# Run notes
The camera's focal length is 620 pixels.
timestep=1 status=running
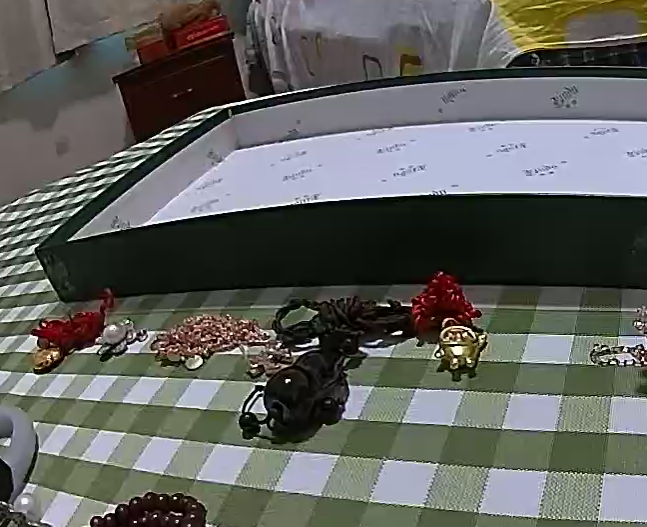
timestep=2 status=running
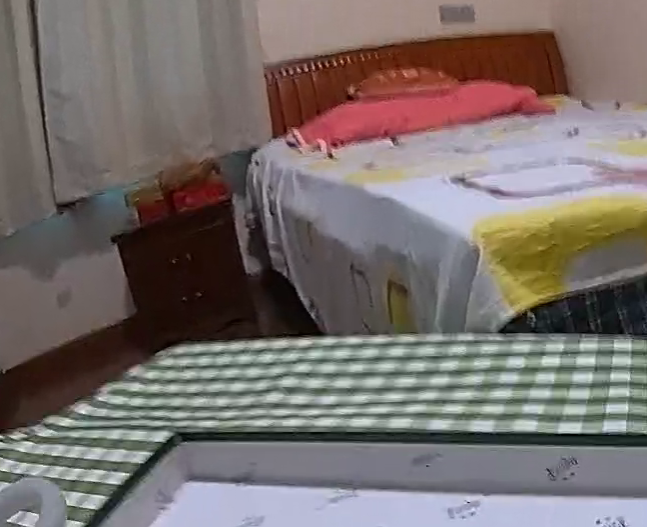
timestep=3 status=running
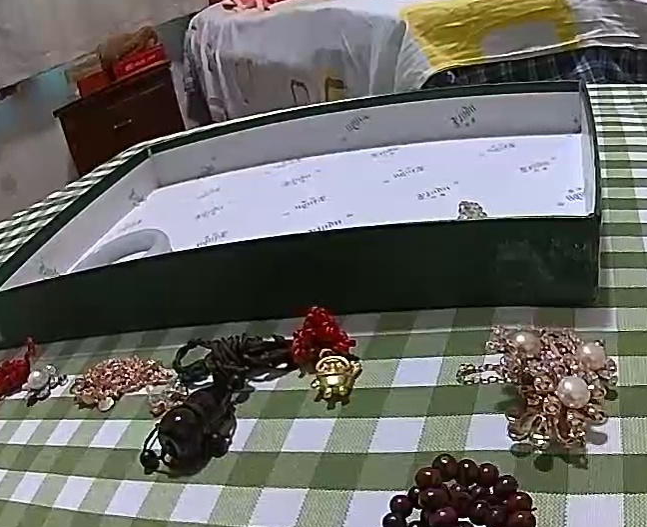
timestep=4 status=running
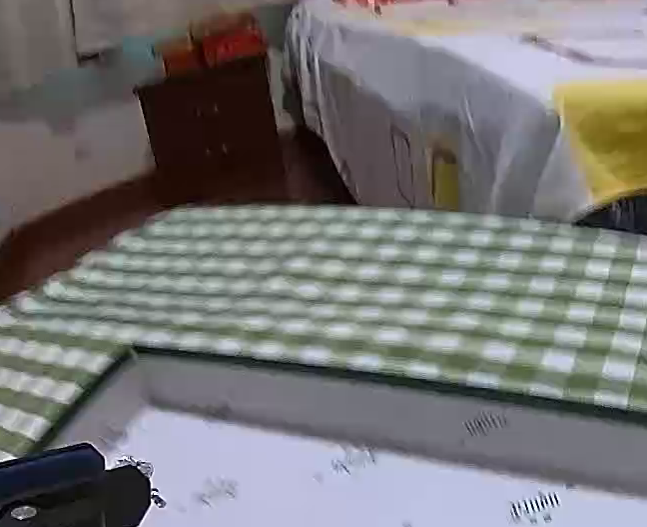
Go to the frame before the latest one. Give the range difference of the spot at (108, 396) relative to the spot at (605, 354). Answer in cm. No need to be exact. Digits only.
7
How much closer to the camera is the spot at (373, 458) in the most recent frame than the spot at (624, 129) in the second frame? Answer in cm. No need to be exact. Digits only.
111
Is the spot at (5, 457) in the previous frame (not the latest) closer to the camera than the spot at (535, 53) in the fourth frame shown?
Yes.
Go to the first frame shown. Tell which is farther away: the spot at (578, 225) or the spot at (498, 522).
spot at (578, 225)
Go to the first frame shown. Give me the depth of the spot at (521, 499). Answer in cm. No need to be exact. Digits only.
13
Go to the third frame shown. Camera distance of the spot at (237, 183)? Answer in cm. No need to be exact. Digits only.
43
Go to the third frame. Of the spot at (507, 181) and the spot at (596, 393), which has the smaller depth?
spot at (596, 393)
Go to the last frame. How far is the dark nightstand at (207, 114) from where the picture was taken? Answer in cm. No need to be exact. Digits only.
210
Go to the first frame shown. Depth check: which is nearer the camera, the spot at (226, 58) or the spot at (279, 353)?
spot at (279, 353)
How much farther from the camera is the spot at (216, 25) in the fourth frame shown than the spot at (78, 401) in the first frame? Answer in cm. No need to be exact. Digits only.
188
